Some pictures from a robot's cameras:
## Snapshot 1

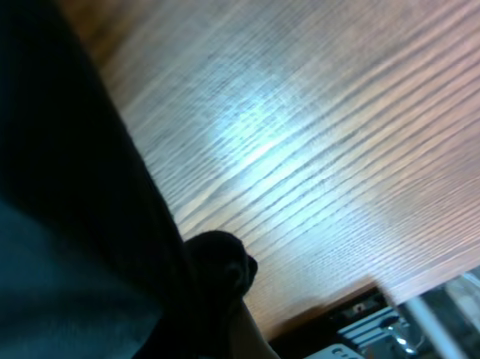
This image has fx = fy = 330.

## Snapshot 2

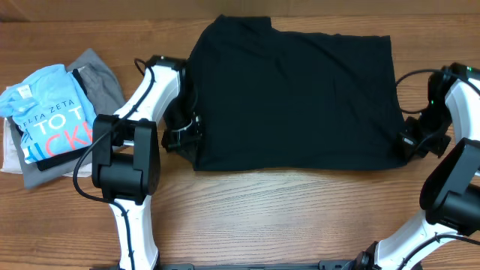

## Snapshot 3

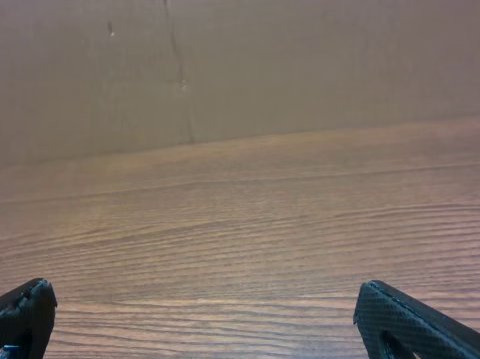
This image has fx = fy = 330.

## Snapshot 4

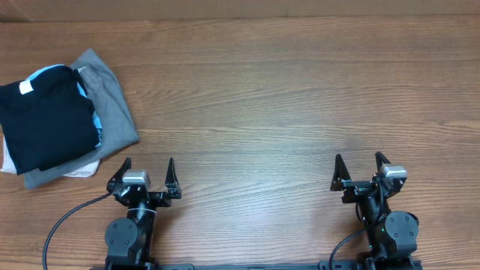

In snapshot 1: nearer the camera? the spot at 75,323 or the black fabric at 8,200 The black fabric at 8,200, I think.
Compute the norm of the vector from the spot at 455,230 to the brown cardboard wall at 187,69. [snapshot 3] It's about 0.443 m.
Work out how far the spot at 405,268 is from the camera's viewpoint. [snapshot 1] Its depth is about 0.289 m.
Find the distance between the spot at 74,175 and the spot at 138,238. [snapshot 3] Around 0.264 m.
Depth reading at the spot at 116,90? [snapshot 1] About 0.131 m from the camera.
